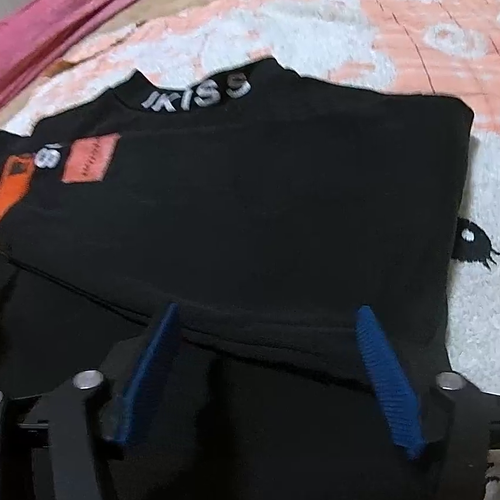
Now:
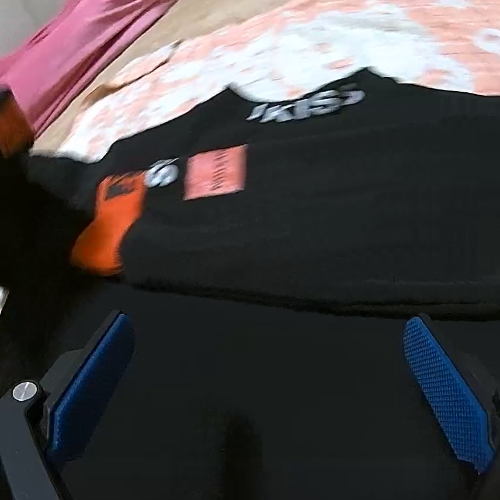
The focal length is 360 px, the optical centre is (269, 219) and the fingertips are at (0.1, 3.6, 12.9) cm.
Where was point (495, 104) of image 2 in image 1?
[383, 102]
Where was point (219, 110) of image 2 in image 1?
[121, 95]
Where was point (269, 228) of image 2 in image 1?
[98, 219]
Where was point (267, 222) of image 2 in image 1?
[101, 213]
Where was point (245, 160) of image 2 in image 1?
[113, 150]
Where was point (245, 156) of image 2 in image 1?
[114, 145]
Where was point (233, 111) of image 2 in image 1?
[131, 97]
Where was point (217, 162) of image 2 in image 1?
[92, 149]
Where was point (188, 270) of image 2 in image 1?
[30, 251]
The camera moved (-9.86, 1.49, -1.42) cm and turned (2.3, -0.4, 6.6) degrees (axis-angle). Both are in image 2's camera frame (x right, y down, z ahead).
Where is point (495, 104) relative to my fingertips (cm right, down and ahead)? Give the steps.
Same point in image 1: (383, 102)
Lens distortion: too large to triangulate
Depth by eye ~ 21.5 cm
Right of the camera ~ 16.5 cm
Down from the camera ~ -8.4 cm
Offset = (right, down, depth) - fingertips = (16.5, -8.4, 21.5) - (0.1, 3.6, 12.9) = (16.4, -12.0, 8.6) cm
If I closed now, would that point be between the fingertips? no
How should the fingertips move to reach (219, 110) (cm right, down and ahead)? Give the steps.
Same point in image 1: (121, 95)
Lens distortion: too large to triangulate
Depth by eye ~ 31.0 cm
Right of the camera ~ -4.5 cm
Down from the camera ~ -9.8 cm
Offset = (right, down, depth) - fingertips = (-4.5, -9.8, 31.0) - (0.1, 3.6, 12.9) = (-4.6, -13.4, 18.1) cm
If I closed now, would that point be between the fingertips? no
